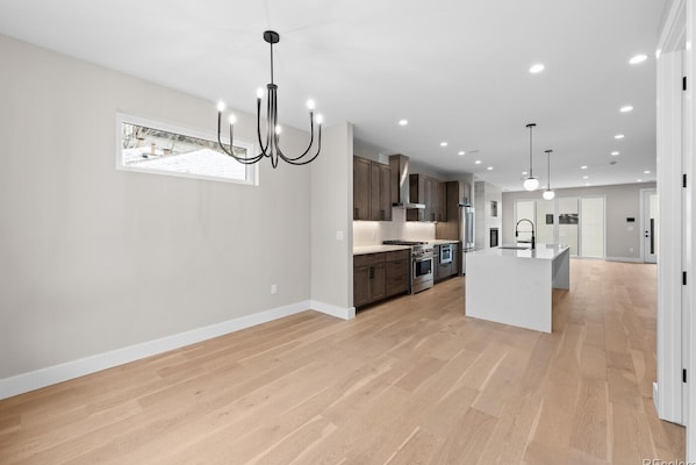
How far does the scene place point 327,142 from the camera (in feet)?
14.9

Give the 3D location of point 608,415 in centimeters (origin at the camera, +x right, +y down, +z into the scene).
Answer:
(178, 125, 212)

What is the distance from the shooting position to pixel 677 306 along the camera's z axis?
6.33ft

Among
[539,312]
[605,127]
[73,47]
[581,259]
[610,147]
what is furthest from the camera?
[581,259]

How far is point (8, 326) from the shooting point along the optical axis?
233cm

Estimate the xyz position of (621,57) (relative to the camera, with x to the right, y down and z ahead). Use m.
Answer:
(2.41, -1.55, 2.66)

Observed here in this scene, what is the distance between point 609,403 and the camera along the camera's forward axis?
7.39 ft

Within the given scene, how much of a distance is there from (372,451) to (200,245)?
2.71 m

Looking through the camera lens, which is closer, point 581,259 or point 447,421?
point 447,421

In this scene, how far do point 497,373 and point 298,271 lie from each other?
9.32 ft

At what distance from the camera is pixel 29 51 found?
2381mm

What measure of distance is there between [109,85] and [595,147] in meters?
7.45

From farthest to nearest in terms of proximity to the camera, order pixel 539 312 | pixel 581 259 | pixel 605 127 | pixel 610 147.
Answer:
pixel 581 259, pixel 610 147, pixel 605 127, pixel 539 312

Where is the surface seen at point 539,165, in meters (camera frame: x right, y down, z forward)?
(4.59, -1.61, 7.25)

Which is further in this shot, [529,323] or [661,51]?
[529,323]

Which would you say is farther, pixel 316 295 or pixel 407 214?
pixel 407 214

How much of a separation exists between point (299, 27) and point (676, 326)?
323cm

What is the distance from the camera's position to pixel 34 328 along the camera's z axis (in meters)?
2.43

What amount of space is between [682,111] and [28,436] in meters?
4.60

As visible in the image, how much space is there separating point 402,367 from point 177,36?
338 centimetres

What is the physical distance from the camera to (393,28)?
223cm

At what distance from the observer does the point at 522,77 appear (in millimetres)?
2994

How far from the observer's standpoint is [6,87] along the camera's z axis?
229cm
